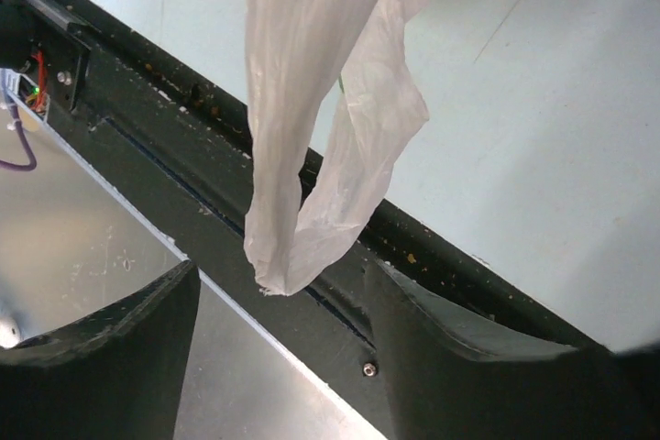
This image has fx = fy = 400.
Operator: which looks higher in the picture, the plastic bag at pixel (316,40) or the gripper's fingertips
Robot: the plastic bag at pixel (316,40)
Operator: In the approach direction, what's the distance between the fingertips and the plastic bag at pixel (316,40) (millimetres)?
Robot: 31 mm
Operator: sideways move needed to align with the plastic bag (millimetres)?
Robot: 10 mm right
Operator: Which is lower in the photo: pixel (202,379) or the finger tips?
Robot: pixel (202,379)
